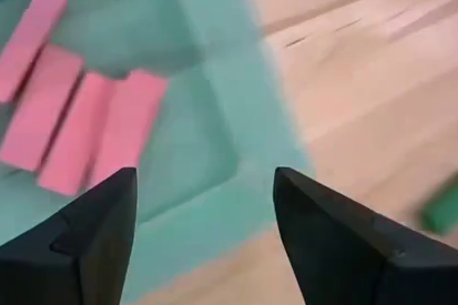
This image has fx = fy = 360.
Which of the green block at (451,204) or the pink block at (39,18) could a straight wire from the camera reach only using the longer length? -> the green block
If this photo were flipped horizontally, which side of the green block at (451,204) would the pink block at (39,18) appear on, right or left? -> right
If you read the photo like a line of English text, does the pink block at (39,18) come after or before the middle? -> before
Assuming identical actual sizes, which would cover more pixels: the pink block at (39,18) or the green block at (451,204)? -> the pink block
